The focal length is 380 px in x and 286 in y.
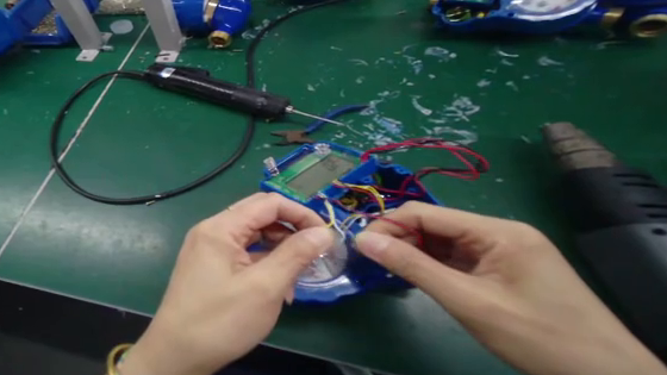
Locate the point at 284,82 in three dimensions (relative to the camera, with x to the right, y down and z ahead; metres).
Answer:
(-0.053, -0.173, 0.467)

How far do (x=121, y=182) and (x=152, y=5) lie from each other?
0.29 metres

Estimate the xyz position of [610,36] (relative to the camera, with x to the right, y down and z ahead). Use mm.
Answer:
(327, -256, 569)

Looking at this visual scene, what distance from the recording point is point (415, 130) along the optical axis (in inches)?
17.86

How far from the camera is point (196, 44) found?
1.579 ft

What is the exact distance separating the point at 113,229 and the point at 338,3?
555mm

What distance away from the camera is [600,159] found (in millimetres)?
400

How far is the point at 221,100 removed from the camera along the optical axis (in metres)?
0.41

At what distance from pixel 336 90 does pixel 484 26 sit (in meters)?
0.21

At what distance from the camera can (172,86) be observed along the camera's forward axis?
0.42 m

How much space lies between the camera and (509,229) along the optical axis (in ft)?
0.72

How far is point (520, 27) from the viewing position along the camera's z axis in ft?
1.63

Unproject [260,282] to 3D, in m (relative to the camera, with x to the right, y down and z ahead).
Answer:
(-0.035, 0.059, 0.196)

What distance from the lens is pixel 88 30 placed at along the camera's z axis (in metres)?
0.41

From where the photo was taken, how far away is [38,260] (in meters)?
0.32

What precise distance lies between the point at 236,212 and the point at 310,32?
44.8 centimetres
